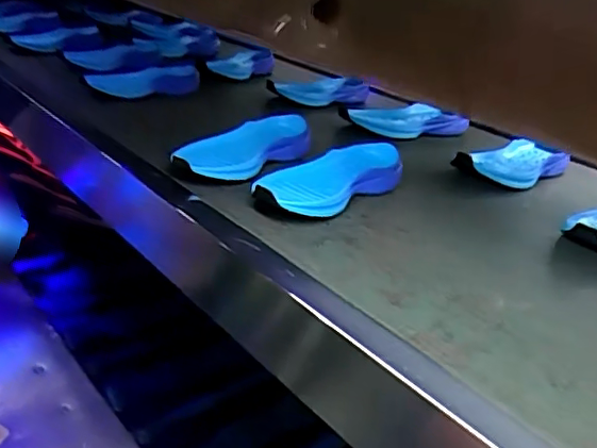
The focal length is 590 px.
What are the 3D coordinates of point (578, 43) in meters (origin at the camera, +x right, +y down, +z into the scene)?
(0.107, -0.069, 0.236)

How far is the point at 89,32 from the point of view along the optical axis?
1.391 m

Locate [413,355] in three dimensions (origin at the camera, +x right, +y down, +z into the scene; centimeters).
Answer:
(9.1, 10.5, 48.2)

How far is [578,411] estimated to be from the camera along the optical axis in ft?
1.532

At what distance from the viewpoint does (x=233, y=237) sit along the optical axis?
61.1 centimetres

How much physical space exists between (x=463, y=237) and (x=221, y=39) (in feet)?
3.688

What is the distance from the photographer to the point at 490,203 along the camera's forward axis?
83.9cm

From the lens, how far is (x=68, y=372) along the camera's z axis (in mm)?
1000

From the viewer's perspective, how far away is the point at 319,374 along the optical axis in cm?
86.7

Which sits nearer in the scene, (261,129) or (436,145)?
(261,129)

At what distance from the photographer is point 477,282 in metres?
0.621

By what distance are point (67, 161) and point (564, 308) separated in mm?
695

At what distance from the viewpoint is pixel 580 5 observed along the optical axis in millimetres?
234

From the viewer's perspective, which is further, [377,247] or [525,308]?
[377,247]

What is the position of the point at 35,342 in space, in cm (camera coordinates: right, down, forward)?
(-47.5, 21.4, 104.5)

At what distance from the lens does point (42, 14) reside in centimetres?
144.6

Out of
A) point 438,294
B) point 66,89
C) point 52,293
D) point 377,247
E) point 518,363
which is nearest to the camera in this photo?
point 518,363

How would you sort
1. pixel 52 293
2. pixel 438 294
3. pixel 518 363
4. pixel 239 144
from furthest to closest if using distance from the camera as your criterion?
pixel 52 293 > pixel 239 144 > pixel 438 294 > pixel 518 363

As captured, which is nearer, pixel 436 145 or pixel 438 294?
pixel 438 294

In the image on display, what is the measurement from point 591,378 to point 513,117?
0.342 m

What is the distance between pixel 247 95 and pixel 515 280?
27.18 inches

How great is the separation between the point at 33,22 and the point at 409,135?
3.094ft

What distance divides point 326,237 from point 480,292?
169mm
